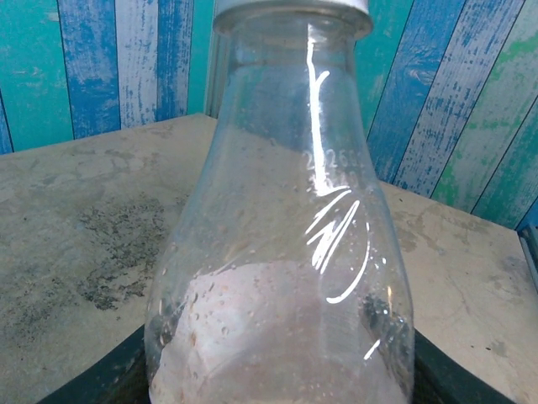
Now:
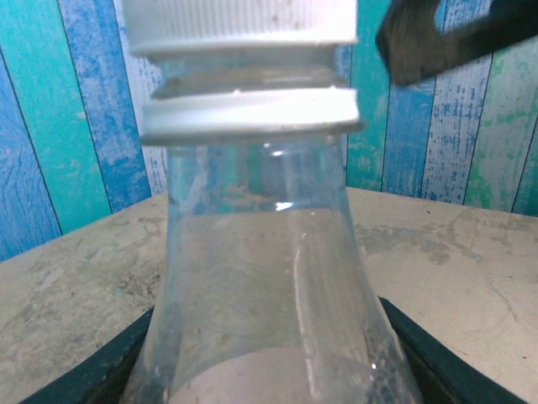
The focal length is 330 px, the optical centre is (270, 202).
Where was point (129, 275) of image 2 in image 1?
[92, 210]
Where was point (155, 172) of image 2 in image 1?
[129, 103]
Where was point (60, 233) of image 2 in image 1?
[11, 149]
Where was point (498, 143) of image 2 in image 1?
[477, 147]
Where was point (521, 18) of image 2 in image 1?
moved
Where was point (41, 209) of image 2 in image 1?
out of view
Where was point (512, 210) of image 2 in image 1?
[471, 213]
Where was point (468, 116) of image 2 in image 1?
[457, 115]
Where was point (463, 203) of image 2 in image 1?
[430, 197]
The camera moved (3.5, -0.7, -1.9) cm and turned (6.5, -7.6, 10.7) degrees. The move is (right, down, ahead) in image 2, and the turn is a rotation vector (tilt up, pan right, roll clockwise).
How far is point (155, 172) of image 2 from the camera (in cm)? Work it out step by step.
Match in image 1: (129, 103)
Lens distortion: small
With the camera's turn undone = (129, 103) rotated by (-6.5, 7.6, -10.7) degrees = (169, 168)
Disparity in x = 169 - 155 = 14 px
Pixels from centre = 169 - 270 = -101 px
Depth = (focal length · move right - pixels from centre · move ahead) / disparity = (330 · 3.5 - (-101) · (-1.9)) / 14 = (1155 - 191.9) / 14 = 963.1 / 14 = 68.8 cm
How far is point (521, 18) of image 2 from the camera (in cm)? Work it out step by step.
Match in image 1: it moved, so can't triangulate
Estimated depth ≈ 9.8 cm
